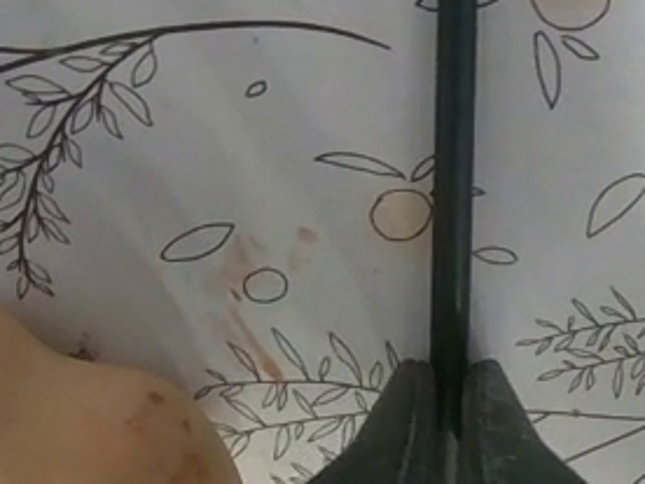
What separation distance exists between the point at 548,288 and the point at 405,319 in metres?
0.021

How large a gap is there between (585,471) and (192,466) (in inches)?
2.42

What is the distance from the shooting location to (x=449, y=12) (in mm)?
125

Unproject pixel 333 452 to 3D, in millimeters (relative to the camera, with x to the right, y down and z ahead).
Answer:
(2, 33, 158)

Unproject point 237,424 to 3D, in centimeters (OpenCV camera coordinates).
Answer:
(-1.3, 2.8, 15.8)

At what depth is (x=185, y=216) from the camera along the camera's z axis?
14.3cm

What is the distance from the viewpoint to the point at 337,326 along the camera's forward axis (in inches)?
5.83

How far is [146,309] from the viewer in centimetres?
15.0

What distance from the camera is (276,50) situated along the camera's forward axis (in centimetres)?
13.1

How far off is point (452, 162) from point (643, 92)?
27 millimetres

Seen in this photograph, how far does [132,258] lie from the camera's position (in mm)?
147

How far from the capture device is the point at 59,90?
137mm

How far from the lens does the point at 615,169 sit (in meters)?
0.133

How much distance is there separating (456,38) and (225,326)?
0.054 meters

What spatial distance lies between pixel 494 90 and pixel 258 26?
3.1 cm

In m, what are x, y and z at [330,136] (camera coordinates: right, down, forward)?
(0.002, -0.014, 0.135)

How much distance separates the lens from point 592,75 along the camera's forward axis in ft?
0.418
